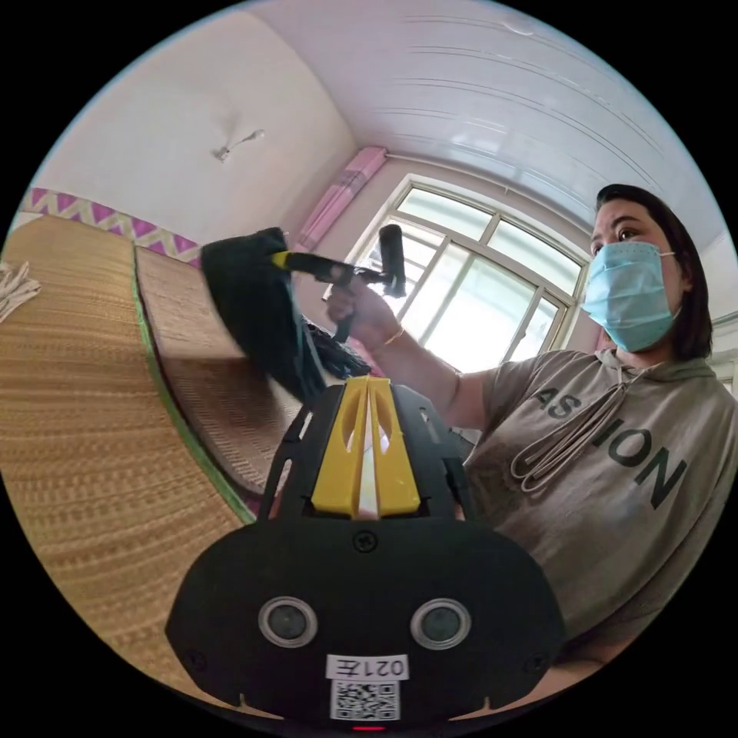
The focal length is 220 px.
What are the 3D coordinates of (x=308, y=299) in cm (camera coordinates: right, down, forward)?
(-70.9, -86.4, 232.0)

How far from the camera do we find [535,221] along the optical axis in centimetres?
155.9

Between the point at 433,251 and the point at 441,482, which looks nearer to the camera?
the point at 441,482

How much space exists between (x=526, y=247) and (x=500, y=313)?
35.24 inches

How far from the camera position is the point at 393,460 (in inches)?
2.98

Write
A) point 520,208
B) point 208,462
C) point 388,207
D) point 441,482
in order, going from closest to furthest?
point 441,482, point 208,462, point 520,208, point 388,207

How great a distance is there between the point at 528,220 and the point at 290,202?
2.70 metres

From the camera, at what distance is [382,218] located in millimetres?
2237

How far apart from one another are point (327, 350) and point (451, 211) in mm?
2370

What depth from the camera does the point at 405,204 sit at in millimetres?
2196

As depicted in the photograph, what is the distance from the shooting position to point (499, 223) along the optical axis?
1.85 metres

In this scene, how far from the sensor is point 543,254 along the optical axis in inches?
67.37

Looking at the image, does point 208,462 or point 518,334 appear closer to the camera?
point 208,462

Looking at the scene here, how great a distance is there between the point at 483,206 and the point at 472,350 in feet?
5.66

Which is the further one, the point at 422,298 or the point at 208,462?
the point at 422,298

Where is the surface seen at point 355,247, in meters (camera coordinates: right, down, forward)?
(-0.177, -1.467, 2.227)

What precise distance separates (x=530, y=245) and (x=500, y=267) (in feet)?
1.70

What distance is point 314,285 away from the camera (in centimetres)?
230.4

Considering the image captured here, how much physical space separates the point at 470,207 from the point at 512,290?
3.797 ft

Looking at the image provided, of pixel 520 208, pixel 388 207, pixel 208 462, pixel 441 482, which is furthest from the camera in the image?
pixel 388 207

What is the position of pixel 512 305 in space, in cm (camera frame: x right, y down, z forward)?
(145.1, -71.7, 187.9)

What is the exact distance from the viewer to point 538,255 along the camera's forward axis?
5.694 ft

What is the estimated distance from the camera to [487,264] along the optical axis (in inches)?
76.30
